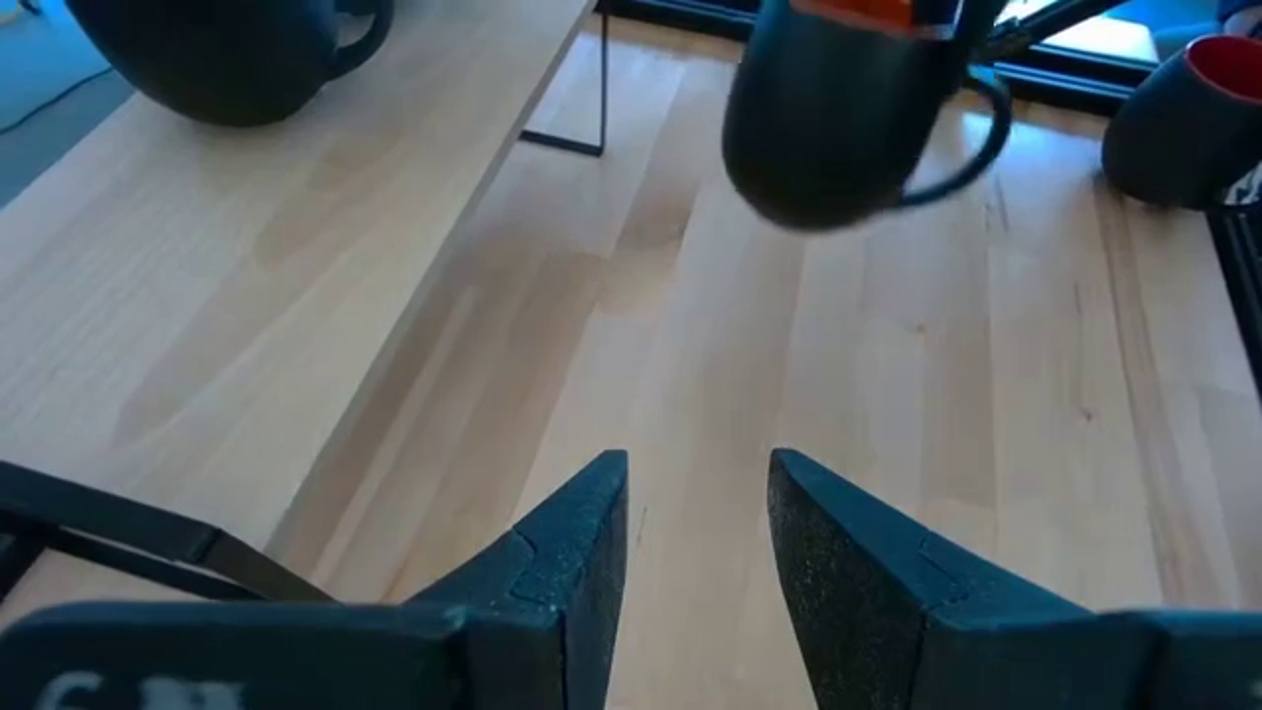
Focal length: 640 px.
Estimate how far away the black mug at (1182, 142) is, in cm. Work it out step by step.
Actual size ≈ 12.4 cm
Edge pixels: (1182, 52), (1182, 206)
Size in pixels = 206 − 52 = 154 px
Distance = focal length × actual size / size in pixels = 640 × 12.4 / 154 = 51.5 cm
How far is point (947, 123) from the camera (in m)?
0.595
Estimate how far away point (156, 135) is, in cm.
31.9
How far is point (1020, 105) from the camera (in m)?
0.618
